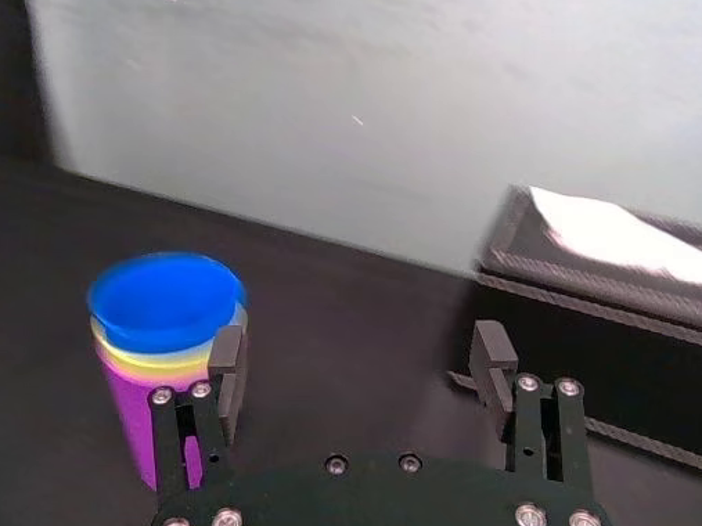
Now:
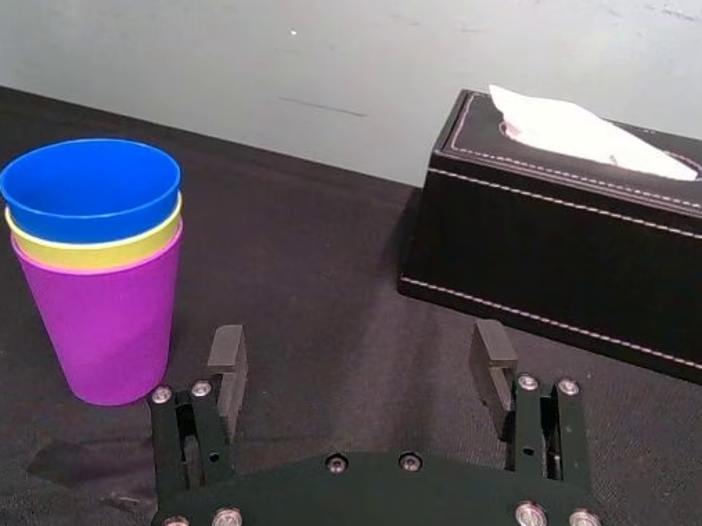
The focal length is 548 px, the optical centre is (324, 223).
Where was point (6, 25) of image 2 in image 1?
[104, 119]
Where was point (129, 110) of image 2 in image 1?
[207, 191]
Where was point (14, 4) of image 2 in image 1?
[112, 101]
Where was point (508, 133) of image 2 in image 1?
[552, 237]
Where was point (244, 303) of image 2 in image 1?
[299, 396]
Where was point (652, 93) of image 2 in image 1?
out of view
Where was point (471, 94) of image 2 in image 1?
[515, 192]
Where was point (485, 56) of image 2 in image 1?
[544, 140]
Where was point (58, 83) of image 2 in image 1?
[146, 168]
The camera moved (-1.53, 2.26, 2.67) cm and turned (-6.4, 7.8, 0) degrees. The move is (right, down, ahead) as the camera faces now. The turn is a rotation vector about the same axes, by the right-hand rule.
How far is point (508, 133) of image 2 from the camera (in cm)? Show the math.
In image 1: (552, 237)
Lens distortion: small
Without the rotation = (552, 237) rotated by (6.4, -7.8, 0) degrees = (469, 176)
Parallax in y = 176 - 133 = 43 px
Pixels from centre = 176 - 223 = -47 px
Depth = (focal length * move down - pixels from centre * move ahead) / parallax = (548 * 2.26 - (-47) * 2.67) / 43 = (1238.48 - (-125.49)) / 43 = 1363.97 / 43 = 31.7 cm
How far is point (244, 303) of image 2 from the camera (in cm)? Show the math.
In image 1: (299, 396)
Lens distortion: small
Without the rotation = (299, 396) rotated by (6.4, -7.8, 0) degrees = (225, 333)
Parallax in y = 333 - 303 = 30 px
Pixels from centre = 333 - 223 = 110 px
Depth = (focal length * move down - pixels from centre * move ahead) / parallax = (548 * 2.26 - 110 * 2.67) / 30 = (1238.48 - 293.7) / 30 = 944.78 / 30 = 31.5 cm
